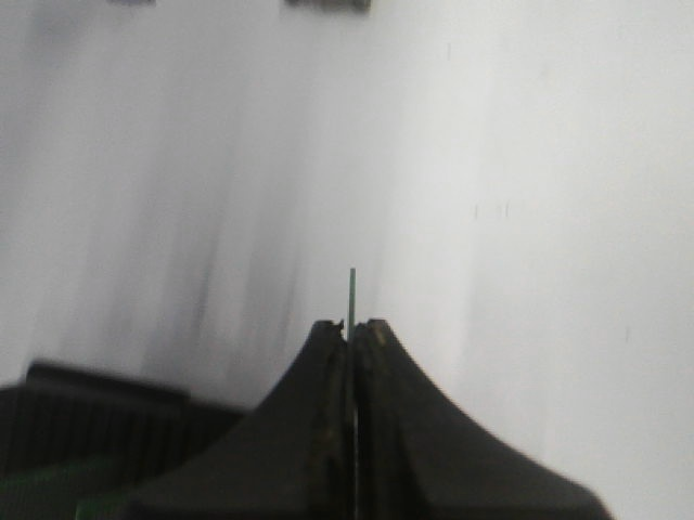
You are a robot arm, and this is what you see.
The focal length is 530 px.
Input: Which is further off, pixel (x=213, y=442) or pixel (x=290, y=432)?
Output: Pixel (x=213, y=442) is more distant.
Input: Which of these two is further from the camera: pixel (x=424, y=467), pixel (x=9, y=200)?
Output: pixel (x=9, y=200)
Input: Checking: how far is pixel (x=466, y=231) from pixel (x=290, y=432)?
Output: It's about 0.237 metres.
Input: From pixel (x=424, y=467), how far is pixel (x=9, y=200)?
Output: Best guess: 0.341 metres.
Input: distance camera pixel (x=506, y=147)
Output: I'd say 0.305 metres.
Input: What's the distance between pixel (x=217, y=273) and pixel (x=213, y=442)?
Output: That's roughly 0.093 metres.
